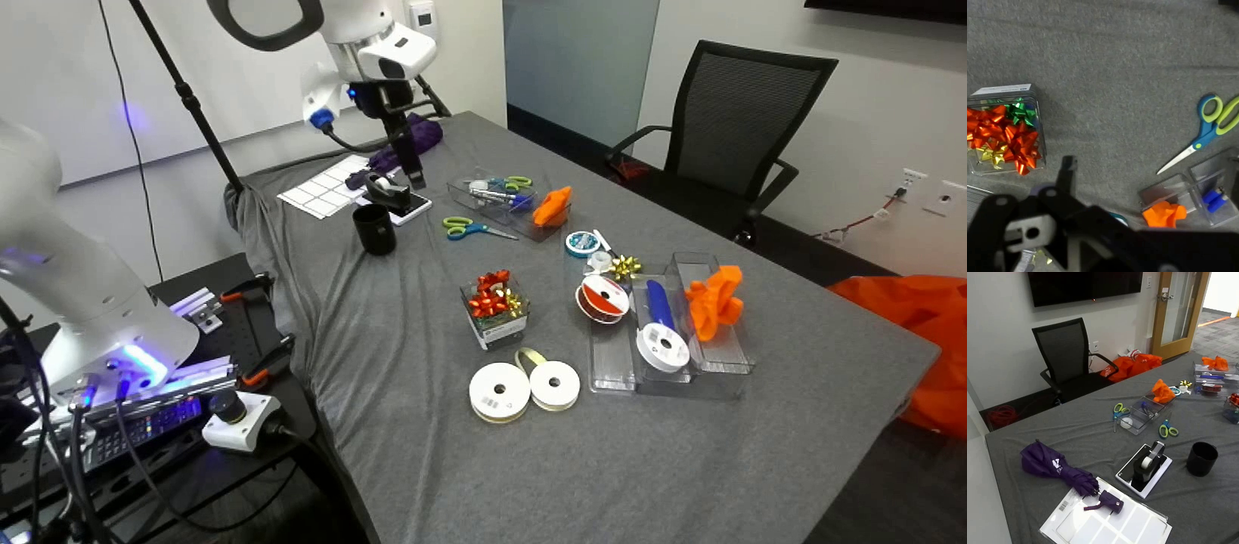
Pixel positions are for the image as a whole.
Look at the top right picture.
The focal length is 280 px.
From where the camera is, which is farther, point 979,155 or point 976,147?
point 979,155

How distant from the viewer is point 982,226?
93mm

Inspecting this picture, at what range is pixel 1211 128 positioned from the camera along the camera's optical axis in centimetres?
50.2

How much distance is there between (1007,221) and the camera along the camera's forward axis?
97 millimetres

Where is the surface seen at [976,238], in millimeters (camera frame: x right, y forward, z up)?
(-40, 88, -32)

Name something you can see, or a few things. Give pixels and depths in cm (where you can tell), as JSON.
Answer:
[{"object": "clear box", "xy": [1003, 90]}, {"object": "green bow", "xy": [1021, 113], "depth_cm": 36.0}, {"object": "gold bow", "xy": [993, 155], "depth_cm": 36.3}, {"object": "red bows", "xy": [986, 125], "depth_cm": 32.8}]

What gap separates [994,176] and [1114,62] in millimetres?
287

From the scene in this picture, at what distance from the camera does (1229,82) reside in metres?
0.467

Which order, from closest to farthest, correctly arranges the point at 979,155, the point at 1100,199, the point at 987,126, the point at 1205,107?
the point at 987,126 < the point at 979,155 < the point at 1205,107 < the point at 1100,199

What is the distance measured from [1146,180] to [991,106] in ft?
1.071

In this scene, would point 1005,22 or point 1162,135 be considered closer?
point 1005,22

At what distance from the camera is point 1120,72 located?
431mm

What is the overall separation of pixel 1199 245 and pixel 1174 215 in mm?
467

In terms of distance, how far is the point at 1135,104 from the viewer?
1.520 ft

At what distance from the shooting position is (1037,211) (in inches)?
4.37

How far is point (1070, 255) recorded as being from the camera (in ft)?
0.321

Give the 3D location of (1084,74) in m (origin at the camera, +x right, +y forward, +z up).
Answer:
(-0.028, 0.427, 0.095)

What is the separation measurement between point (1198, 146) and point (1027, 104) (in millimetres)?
319
